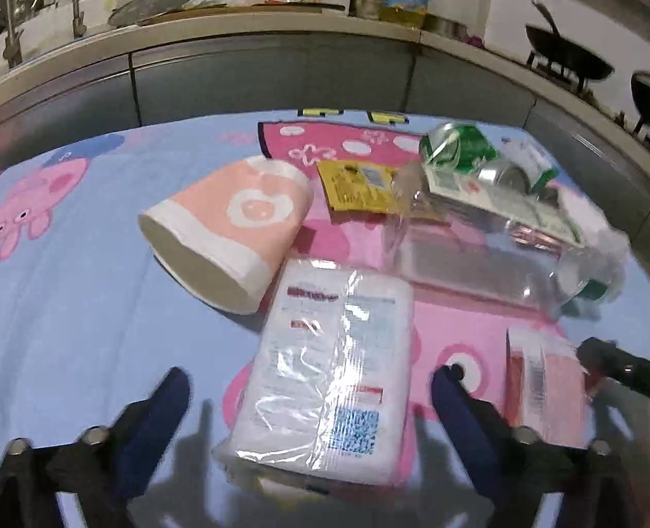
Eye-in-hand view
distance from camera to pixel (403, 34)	68.7 cm
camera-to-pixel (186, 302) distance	16.4 cm
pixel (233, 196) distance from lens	16.5 cm
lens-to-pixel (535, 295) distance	19.8 cm
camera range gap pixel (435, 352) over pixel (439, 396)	6.1 cm
